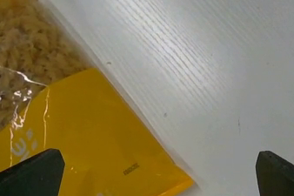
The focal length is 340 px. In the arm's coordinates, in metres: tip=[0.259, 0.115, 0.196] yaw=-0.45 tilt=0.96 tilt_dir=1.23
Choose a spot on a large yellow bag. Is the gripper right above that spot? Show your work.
Large yellow bag: at (51, 125)
Going straight down, the gripper lands at: (195, 150)
Offset right in the picture ≈ -0.121 m
Offset up in the picture ≈ 0.020 m
Picture right, in the arm's axes = (cos(yaw), sin(yaw)) = (cos(-0.45), sin(-0.45)) = (0.900, -0.435)
Picture up, in the arm's axes = (-sin(yaw), cos(yaw)) = (0.435, 0.900)
Move = offset right * picture right + offset up * picture up = -0.121 * (0.900, -0.435) + 0.020 * (0.435, 0.900) = (-0.100, 0.071) m
New position = tip + move = (0.259, 0.115) + (-0.100, 0.071) = (0.159, 0.186) m
Length of the move = sqrt((-0.100)^2 + 0.071^2) = 0.123 m
Lined up (within 0.02 m)? 0.123 >= 0.02, so no
